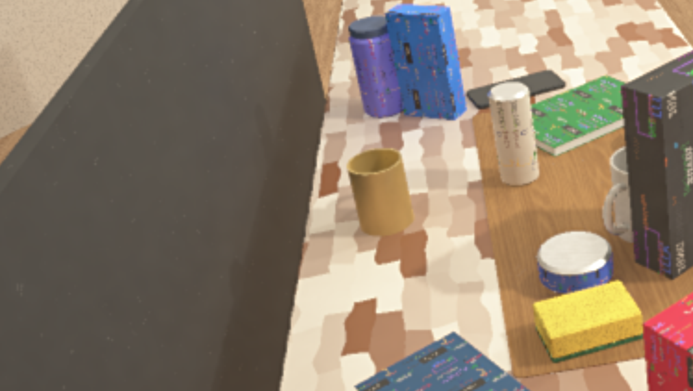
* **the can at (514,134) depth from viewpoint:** 1.281 metres
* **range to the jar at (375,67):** 1.561 metres
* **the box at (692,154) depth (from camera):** 1.018 metres
